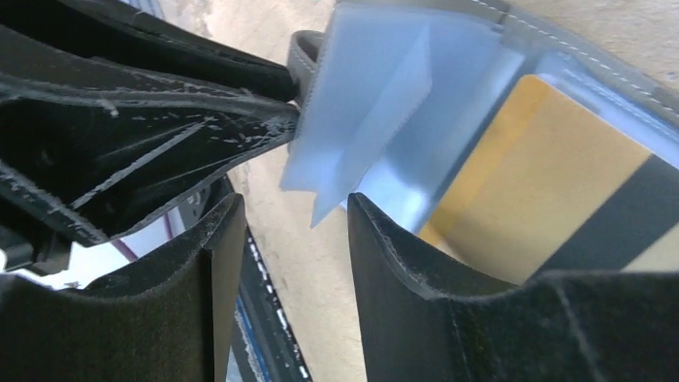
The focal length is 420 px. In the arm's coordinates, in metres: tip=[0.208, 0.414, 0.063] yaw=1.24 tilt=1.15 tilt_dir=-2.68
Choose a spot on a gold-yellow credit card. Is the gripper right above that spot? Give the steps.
Gold-yellow credit card: at (565, 200)
Going straight down, the gripper lands at: (322, 194)
Gap right in the image: about 0.070 m
Gap up in the image: about 0.011 m
Image right, in the arm's axes = (cos(yaw), sin(yaw)) = (cos(1.24), sin(1.24)) = (0.325, 0.946)
Image up, in the arm's axes = (-sin(yaw), cos(yaw)) = (-0.946, 0.325)
Move = gap right * image right + gap up * image up = 0.070 * (0.325, 0.946) + 0.011 * (-0.946, 0.325) = (0.012, 0.070) m
Target = tip + move = (0.208, 0.414) + (0.012, 0.070) = (0.220, 0.484) m
Distance to move = sqrt(0.012^2 + 0.070^2) = 0.071 m
Lined up (within 0.02 m)? 0.071 >= 0.02, so no
